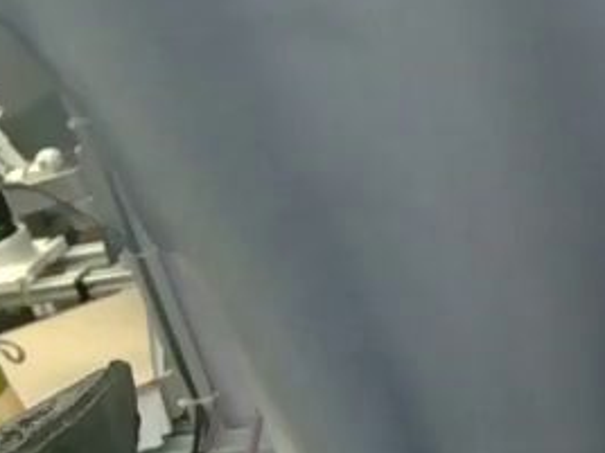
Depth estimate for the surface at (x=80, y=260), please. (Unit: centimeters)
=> 155.4 cm
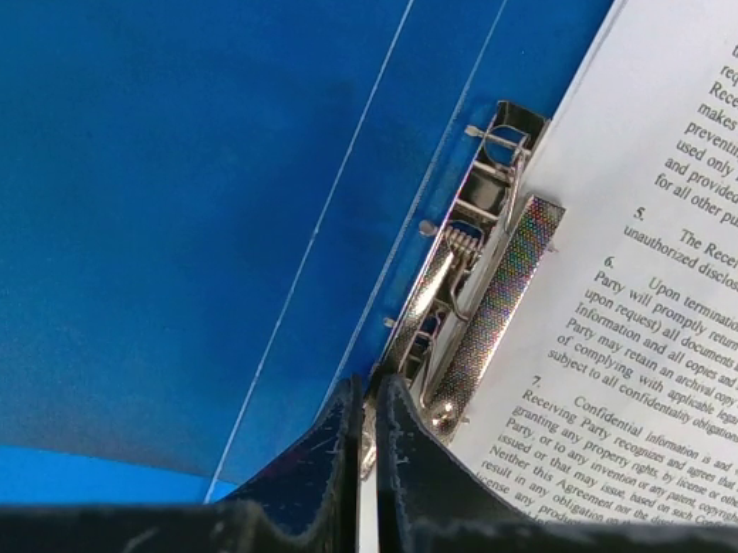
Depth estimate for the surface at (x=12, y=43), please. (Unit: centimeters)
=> 11.4 cm
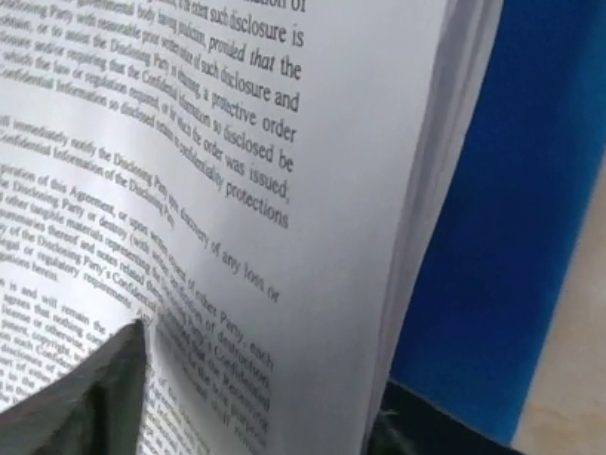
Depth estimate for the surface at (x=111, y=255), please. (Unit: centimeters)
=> 16.1 cm
